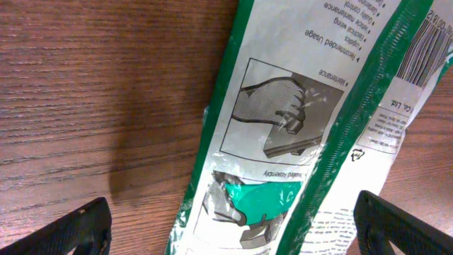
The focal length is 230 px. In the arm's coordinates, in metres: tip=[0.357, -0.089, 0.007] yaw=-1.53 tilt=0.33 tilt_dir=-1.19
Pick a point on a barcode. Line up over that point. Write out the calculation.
Barcode: pixel (425, 56)
Spot straight below the gripper: (219, 196)
Offset right in the image ≈ 0.107 m
Offset up in the image ≈ 0.061 m
Image right, in the arm's axes = (cos(yaw), sin(yaw)) = (cos(-1.53), sin(-1.53)) = (0.041, -0.999)
Image up, in the arm's axes = (-sin(yaw), cos(yaw)) = (0.999, 0.041)
Move = offset right · image right + offset up · image up = 0.107 · (0.041, -0.999) + 0.061 · (0.999, 0.041) = (0.065, -0.104) m
Goal = tip + move = (0.357, -0.089) + (0.065, -0.104) = (0.422, -0.193) m
Length of the move = √(0.065² + (-0.104)²) = 0.123 m
Already lined up (within 0.02 m)? 0.123 ≥ 0.02, so no
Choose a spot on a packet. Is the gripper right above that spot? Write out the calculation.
Packet: pixel (335, 64)
Spot straight below the gripper: (219, 196)
Offset right in the image ≈ 0.051 m
Offset up in the image ≈ 0.057 m
Image right, in the arm's axes = (cos(yaw), sin(yaw)) = (cos(-1.53), sin(-1.53)) = (0.041, -0.999)
Image up, in the arm's axes = (-sin(yaw), cos(yaw)) = (0.999, 0.041)
Move = offset right · image right + offset up · image up = 0.051 · (0.041, -0.999) + 0.057 · (0.999, 0.041) = (0.059, -0.049) m
Goal = tip + move = (0.357, -0.089) + (0.059, -0.049) = (0.416, -0.138) m
Length of the move = √(0.059² + (-0.049)²) = 0.077 m
Lined up (within 0.02 m)? 0.077 ≥ 0.02, so no
